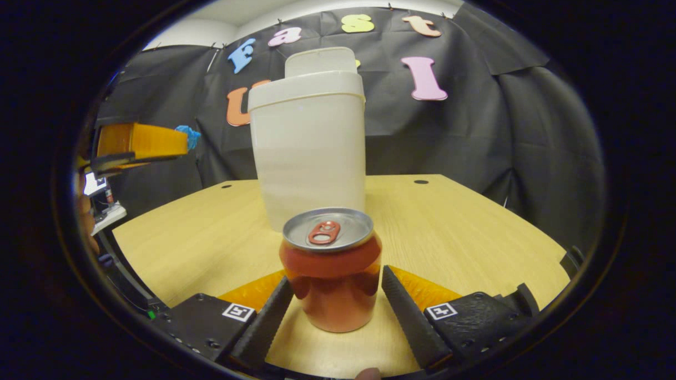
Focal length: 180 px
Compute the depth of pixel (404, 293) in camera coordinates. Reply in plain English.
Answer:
Pixel (404, 293) lies at roughly 8.9 centimeters from the camera.
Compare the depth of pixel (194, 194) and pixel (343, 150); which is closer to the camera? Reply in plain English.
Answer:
Out of pixel (194, 194) and pixel (343, 150), closest to the camera is pixel (343, 150).
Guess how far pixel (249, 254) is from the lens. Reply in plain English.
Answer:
Seen from the camera, pixel (249, 254) lies at a depth of 24.0 centimeters.
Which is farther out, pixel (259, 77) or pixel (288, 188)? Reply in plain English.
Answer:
Comparing pixel (288, 188) and pixel (259, 77), the more distant object is pixel (259, 77).
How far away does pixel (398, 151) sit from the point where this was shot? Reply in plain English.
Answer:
The estimated depth of pixel (398, 151) from the camera is 72.7 centimeters.
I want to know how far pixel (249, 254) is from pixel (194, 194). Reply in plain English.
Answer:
The direct distance between pixel (249, 254) and pixel (194, 194) works out to 73.4 centimeters.
